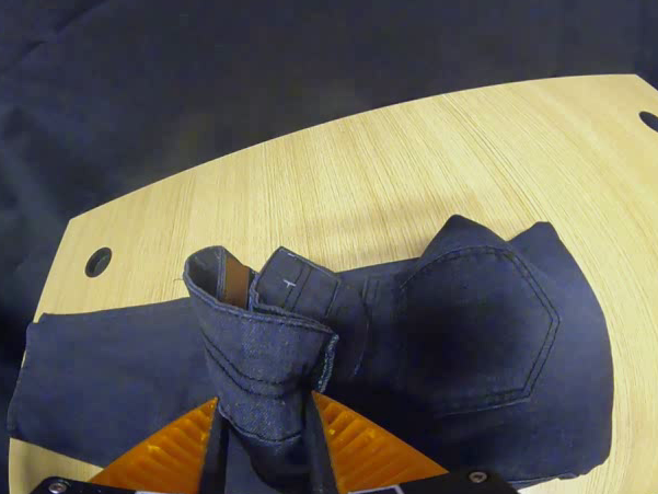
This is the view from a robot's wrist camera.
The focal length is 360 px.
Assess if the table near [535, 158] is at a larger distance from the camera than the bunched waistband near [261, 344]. yes
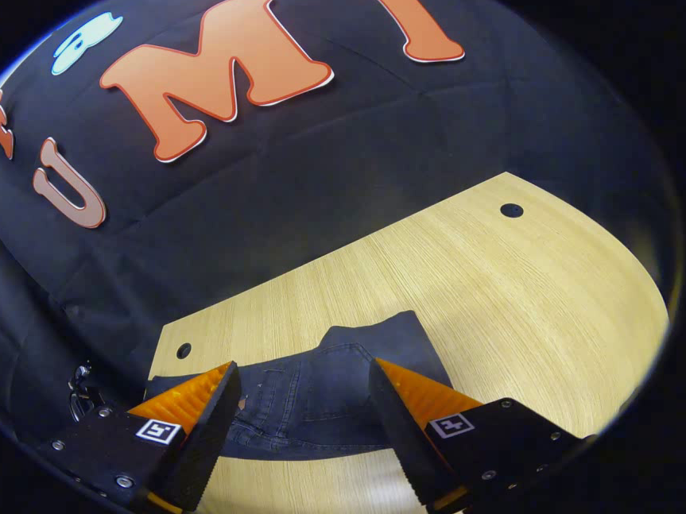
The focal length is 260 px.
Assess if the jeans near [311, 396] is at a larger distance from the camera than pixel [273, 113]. no
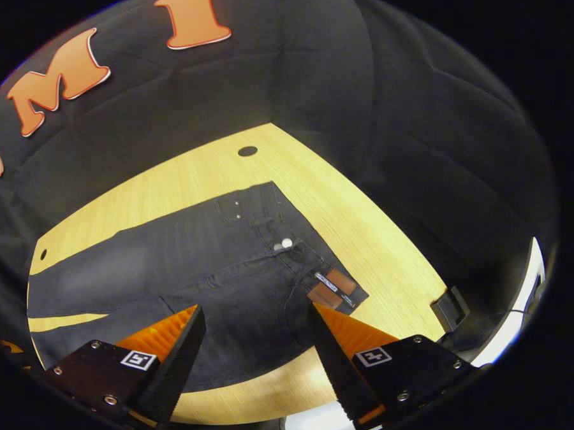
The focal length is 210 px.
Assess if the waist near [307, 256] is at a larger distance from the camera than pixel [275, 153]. no
